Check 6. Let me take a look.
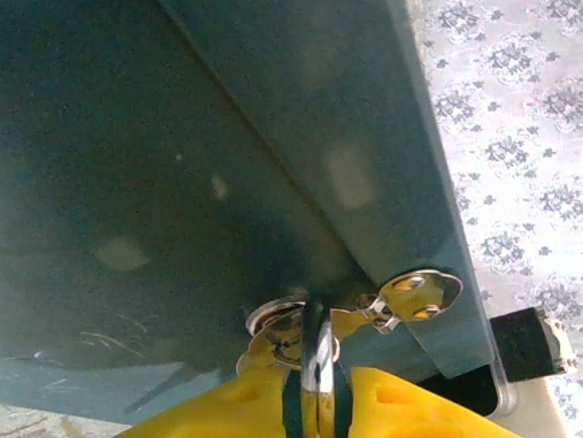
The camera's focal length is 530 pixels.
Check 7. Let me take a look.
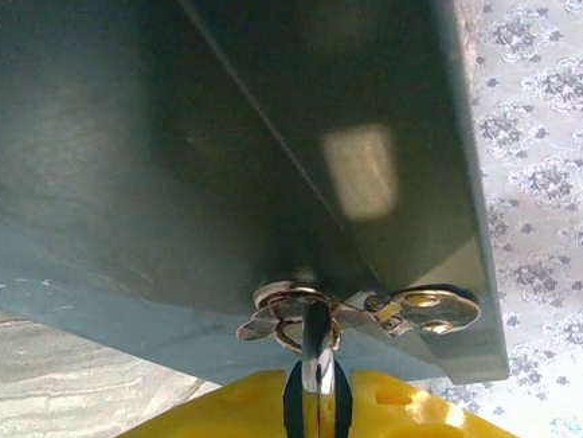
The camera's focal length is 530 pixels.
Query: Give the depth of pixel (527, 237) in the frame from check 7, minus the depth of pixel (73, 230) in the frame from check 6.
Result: 22.6 inches
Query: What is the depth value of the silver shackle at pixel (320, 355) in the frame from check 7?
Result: 3.1 inches
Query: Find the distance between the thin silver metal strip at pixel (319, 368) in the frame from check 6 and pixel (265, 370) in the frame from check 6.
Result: 0.7 inches
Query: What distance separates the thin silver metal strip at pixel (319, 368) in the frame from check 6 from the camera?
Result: 3.0 inches
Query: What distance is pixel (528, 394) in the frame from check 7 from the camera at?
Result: 25.3 inches
